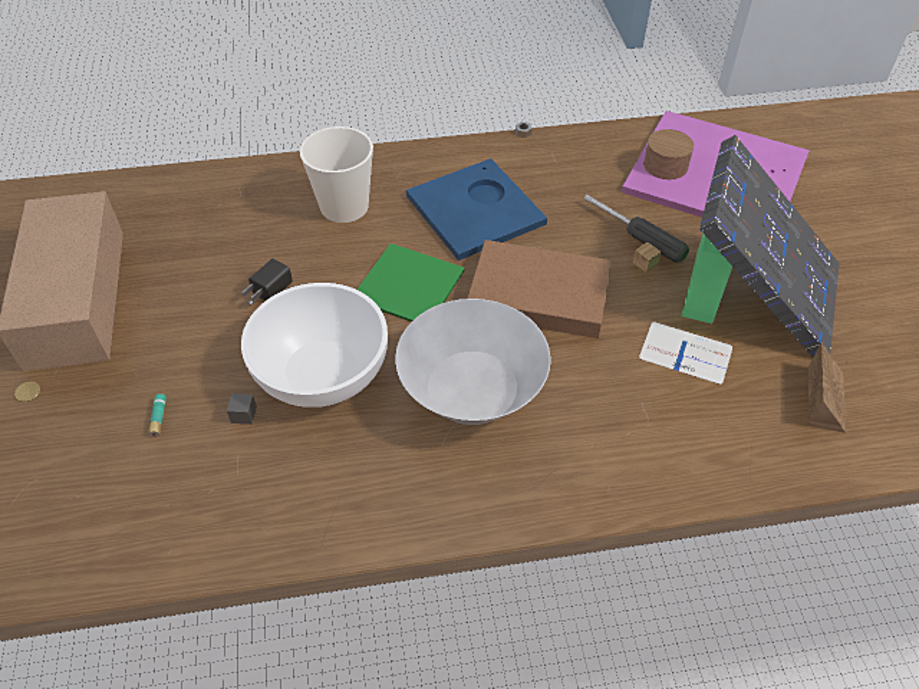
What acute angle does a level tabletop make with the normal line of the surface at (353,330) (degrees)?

45

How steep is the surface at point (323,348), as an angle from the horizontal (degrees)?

1

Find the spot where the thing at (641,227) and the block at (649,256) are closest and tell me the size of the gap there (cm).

0.6

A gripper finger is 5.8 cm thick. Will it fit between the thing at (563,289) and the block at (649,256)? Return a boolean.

False

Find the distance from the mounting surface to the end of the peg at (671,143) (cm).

3.4

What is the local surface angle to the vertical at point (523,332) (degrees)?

29

